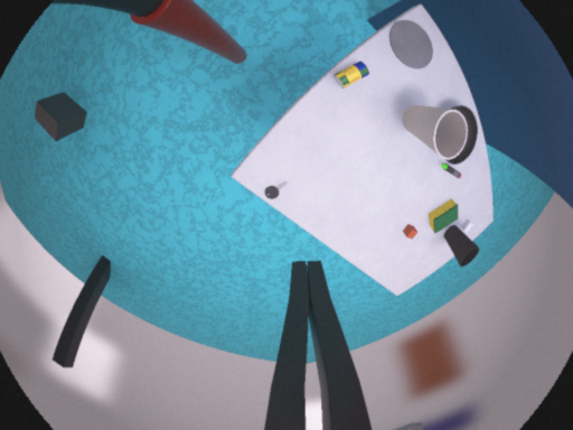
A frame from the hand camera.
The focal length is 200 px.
Q: how far away is the cup @ (447, 129) from the camera in this shot
I need it in cm.
A: approx. 23.1 cm
Q: which one closer to camera, the battery @ (351, 74) or the key @ (273, 190)?
A: the battery
Q: How far away from the viewer does the sponge @ (443, 215) sit? I need it in cm.
A: approx. 38.0 cm
Q: What's the extra depth of pixel (219, 242) beyond the marker @ (451, 170)? I need it in cm.
A: approx. 118.0 cm
